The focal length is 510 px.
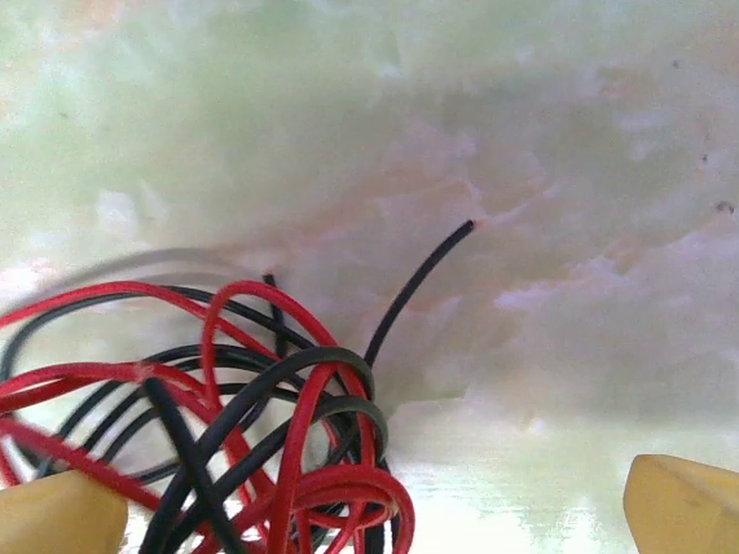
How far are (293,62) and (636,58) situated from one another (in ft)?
0.322

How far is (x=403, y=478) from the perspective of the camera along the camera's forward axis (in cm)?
14.6

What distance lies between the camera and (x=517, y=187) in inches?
5.70

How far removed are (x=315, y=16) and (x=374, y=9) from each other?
0.058ft

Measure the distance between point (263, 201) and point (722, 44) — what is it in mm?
136

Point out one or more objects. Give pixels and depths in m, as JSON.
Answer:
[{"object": "table", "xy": [568, 172], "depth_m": 0.144}]

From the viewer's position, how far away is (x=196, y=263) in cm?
15.3

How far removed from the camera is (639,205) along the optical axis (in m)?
0.142

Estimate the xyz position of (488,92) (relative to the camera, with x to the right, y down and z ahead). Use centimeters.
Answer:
(3.4, -5.3, 14.6)

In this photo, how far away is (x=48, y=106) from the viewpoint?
15.8 centimetres

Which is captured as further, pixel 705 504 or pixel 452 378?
pixel 452 378

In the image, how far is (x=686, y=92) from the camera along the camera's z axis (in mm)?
141

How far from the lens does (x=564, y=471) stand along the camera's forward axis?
142mm

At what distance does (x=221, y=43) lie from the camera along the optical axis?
0.153 metres

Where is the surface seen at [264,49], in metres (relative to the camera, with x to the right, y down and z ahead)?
(-0.032, -0.068, 0.152)

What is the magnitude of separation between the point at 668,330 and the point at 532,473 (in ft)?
0.182

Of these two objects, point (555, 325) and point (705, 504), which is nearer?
point (705, 504)
